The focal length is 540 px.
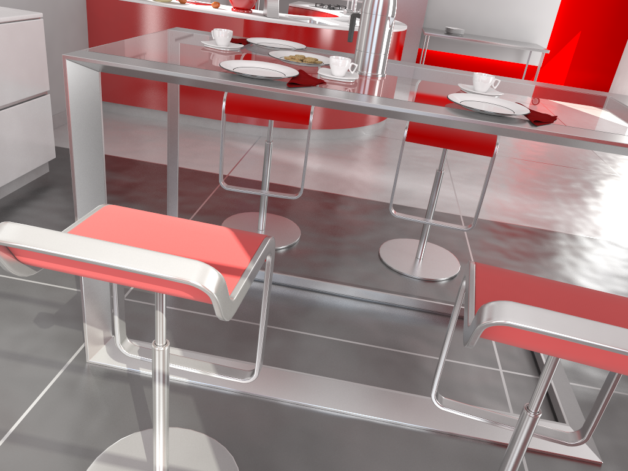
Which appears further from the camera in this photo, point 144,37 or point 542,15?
point 542,15

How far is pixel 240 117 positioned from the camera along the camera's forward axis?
4.25 metres

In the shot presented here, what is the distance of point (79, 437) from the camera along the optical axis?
5.10ft

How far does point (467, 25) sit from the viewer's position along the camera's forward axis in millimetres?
7400

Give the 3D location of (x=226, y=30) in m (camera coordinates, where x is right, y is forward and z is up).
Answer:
(-0.29, 1.79, 0.68)

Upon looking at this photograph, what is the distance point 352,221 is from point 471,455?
1.65 m

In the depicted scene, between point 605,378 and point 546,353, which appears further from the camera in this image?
point 605,378

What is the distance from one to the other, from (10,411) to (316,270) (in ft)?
4.48

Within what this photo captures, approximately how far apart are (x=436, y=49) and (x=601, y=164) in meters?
3.46

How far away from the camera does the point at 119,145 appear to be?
375 cm

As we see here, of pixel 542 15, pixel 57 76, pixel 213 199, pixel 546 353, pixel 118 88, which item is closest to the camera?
pixel 546 353

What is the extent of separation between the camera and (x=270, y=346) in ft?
6.64

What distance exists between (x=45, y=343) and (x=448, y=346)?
1374 mm

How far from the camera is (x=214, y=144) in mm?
4024

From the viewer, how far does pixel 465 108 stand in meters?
1.41

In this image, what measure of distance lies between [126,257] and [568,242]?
2989 mm

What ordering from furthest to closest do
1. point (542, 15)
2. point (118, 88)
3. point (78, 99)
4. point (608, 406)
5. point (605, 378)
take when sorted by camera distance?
point (542, 15) > point (118, 88) > point (605, 378) > point (608, 406) > point (78, 99)

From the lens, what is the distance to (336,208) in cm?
324

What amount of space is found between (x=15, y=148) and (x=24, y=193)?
0.83ft

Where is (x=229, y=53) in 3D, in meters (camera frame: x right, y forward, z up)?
(-0.27, 1.71, 0.58)

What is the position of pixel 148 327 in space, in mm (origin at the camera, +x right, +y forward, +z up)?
(-620, 2034, -343)

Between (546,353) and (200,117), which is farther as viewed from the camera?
(200,117)

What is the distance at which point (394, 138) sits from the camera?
477 centimetres
